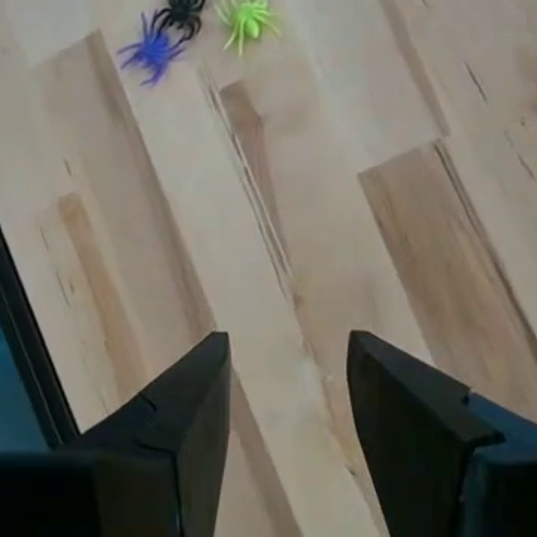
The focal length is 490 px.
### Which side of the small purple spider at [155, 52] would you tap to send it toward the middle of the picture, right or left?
left

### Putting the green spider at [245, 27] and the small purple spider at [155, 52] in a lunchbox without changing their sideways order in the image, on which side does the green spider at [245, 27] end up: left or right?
right

